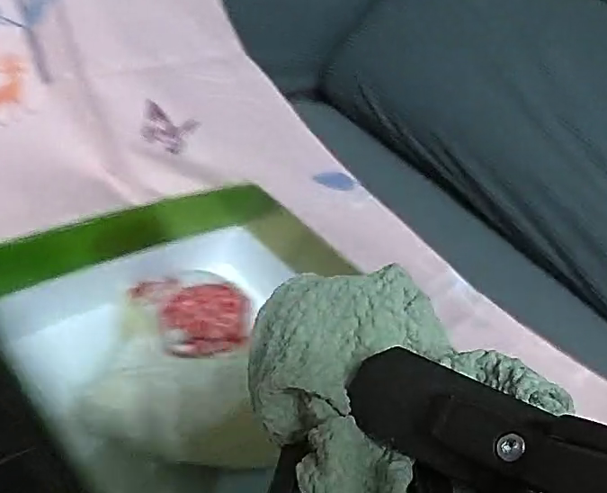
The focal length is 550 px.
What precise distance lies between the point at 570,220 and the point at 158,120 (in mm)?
457

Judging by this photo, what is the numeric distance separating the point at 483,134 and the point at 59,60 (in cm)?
47.8

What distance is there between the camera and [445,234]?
1.963ft

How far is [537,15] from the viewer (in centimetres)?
65.4

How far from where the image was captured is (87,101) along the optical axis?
1.501 feet

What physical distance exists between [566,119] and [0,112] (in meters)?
0.608

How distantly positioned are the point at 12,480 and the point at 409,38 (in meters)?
0.708

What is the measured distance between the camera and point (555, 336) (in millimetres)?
513

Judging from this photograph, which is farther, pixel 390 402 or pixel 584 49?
pixel 584 49

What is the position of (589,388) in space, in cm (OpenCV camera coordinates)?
(24.7, 11.8, 42.2)

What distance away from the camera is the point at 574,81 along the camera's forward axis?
2.022 feet

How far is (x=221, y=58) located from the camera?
1.871 feet

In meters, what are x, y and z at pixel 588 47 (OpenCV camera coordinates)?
(0.361, -0.273, 0.625)

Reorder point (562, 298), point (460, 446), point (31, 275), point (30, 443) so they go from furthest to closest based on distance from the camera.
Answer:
point (562, 298)
point (31, 275)
point (30, 443)
point (460, 446)

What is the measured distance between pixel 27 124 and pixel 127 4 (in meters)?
0.168

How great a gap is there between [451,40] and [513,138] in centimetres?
16.5

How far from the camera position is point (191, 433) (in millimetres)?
206

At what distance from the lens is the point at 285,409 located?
11.6 centimetres

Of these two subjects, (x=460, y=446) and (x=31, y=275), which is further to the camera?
(x=31, y=275)

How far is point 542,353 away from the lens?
17.89 inches

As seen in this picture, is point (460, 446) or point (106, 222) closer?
point (460, 446)

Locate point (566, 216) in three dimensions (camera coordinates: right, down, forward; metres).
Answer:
(0.301, -0.041, 0.590)

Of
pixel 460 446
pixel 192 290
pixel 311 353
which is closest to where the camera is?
pixel 460 446
